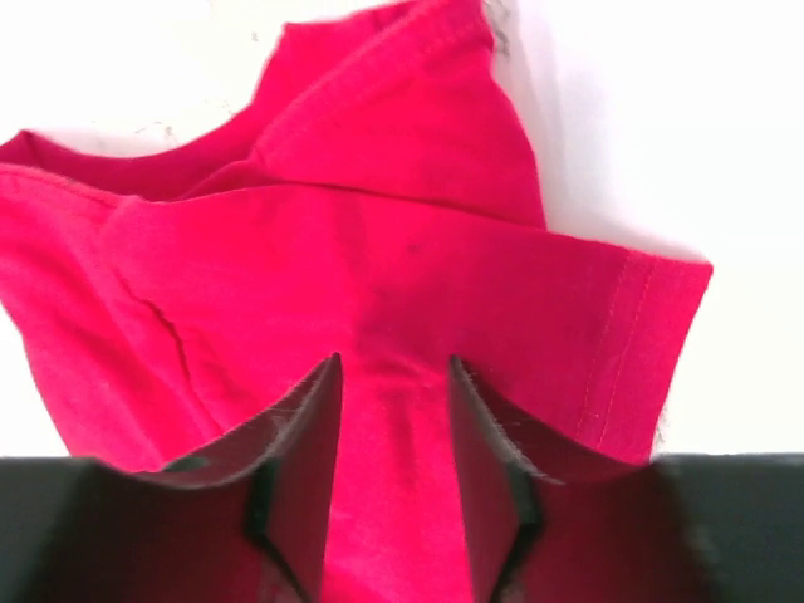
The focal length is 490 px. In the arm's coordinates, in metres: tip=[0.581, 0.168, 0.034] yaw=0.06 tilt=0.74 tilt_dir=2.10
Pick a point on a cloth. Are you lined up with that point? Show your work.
Cloth: at (358, 219)
Going straight down, the gripper lands at: (399, 366)
Gap right in the picture: about -0.011 m
Gap up in the picture: about 0.046 m
Picture right, in the arm's axes = (cos(yaw), sin(yaw)) = (cos(0.06), sin(0.06)) = (0.998, 0.060)
Picture up, in the arm's axes = (-sin(yaw), cos(yaw)) = (-0.060, 0.998)
Move = gap right * picture right + gap up * picture up = -0.011 * (0.998, 0.060) + 0.046 * (-0.060, 0.998) = (-0.014, 0.045) m
New position = tip + move = (0.581, 0.168) + (-0.014, 0.045) = (0.567, 0.213) m
Length of the move = sqrt((-0.014)^2 + 0.045^2) = 0.047 m
Lined up (within 0.02 m)? 0.047 >= 0.02, so no
